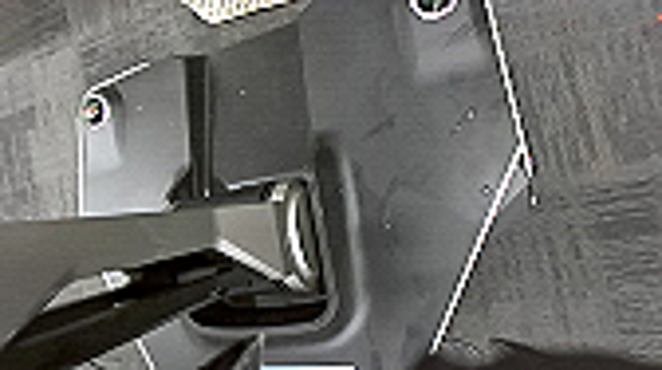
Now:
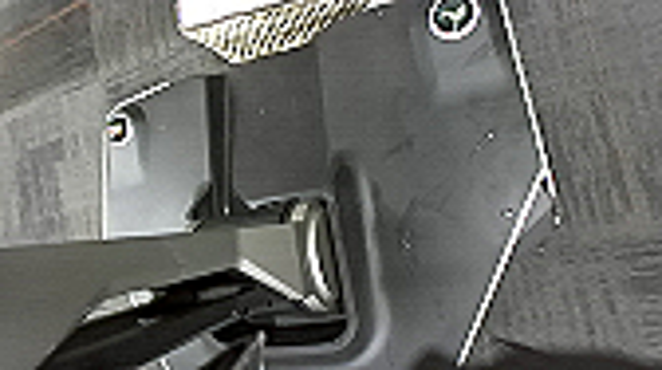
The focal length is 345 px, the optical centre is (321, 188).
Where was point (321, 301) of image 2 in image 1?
[301, 280]
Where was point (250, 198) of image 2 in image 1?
[230, 180]
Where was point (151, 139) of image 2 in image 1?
[128, 123]
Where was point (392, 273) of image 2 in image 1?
[372, 253]
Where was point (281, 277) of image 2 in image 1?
[262, 257]
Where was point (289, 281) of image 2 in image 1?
[270, 261]
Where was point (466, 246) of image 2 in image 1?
[445, 224]
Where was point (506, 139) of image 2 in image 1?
[485, 118]
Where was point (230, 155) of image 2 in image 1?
[210, 138]
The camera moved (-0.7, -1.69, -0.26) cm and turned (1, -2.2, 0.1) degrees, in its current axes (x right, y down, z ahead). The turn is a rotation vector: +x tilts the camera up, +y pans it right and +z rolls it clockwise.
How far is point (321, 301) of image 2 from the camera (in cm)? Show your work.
Match in image 1: (301, 280)
Lens distortion: small
Corrected for the turn = (301, 280) rotated by (-1, 2.2, -0.1) degrees = (314, 286)
Shift in y = 286 − 301 = -15 px
Pixels from centre = 286 − 188 = 98 px
Depth = (focal length × move down − pixels from centre × move ahead) ÷ shift = (345 × (-1.69) − 98 × (-0.26)) ÷ (-15) = (-583.05 − (-25.48)) ÷ (-15) = -557.57 ÷ (-15) = 37.2 cm
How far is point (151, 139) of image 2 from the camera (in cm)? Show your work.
Match in image 1: (128, 123)
Lens distortion: small
Corrected for the turn = (128, 123) rotated by (-1, 2.2, -0.1) degrees = (145, 131)
Shift in y = 131 − 139 = -8 px, too small to triangulate
Depth by eye ≈ 56.1 cm
